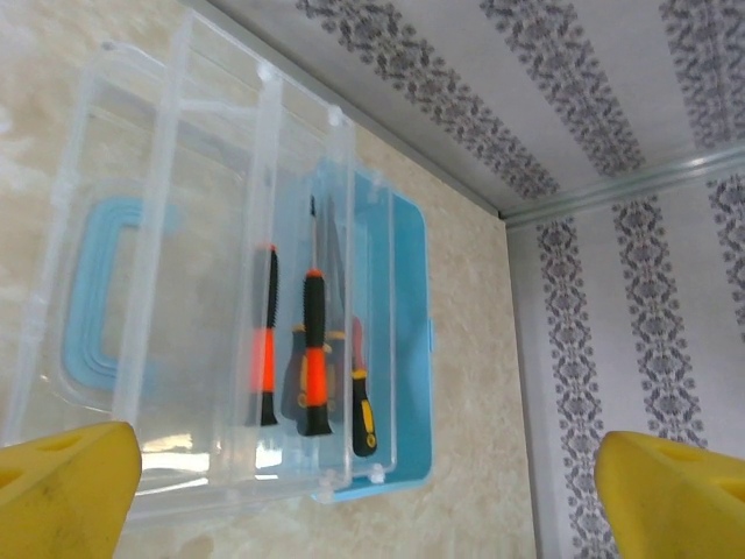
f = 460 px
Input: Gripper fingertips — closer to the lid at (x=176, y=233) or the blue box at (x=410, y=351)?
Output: the lid
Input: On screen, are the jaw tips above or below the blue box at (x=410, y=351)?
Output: below
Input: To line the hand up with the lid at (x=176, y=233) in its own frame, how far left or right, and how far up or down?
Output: left by 14.2 cm, then down by 4.3 cm
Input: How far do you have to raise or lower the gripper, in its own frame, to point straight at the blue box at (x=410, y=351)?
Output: down by 18.3 cm
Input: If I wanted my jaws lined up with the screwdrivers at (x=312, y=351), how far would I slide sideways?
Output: left by 3.2 cm
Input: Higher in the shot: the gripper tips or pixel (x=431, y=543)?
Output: the gripper tips
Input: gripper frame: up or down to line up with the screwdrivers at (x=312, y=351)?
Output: down
